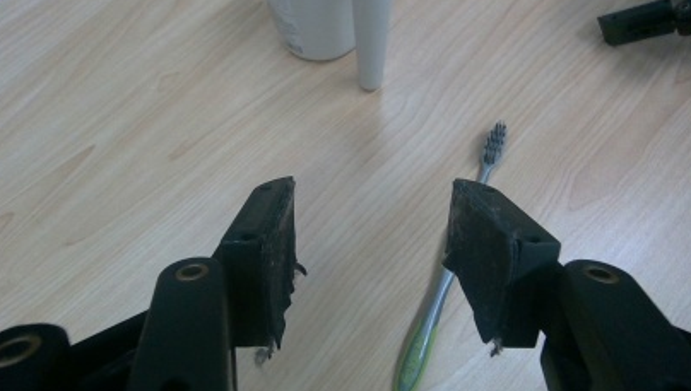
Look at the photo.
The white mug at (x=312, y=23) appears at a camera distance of 24.3 cm.
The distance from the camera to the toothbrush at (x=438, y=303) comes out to 22.0 cm.
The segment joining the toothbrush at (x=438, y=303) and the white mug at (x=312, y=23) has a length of 19.4 cm.
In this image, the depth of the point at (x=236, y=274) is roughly 7.6 cm.
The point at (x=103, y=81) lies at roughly 29.1 cm from the camera.
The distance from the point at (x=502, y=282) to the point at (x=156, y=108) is 28.2 cm.
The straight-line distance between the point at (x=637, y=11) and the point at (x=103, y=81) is 39.2 cm.
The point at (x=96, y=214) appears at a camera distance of 25.5 cm.
